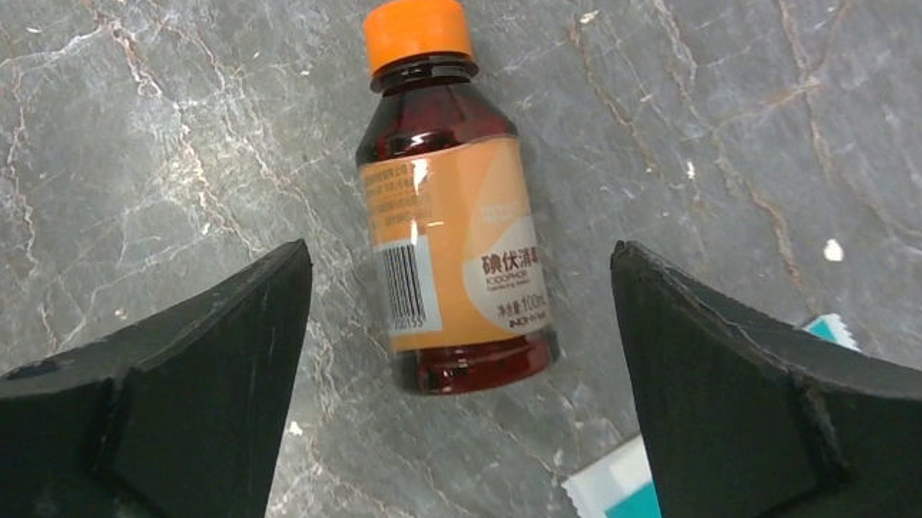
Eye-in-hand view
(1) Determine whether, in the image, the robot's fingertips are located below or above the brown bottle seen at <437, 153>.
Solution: below
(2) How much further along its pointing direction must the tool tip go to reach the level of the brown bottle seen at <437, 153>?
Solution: 1.7 cm
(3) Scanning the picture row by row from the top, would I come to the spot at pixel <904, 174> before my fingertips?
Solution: yes
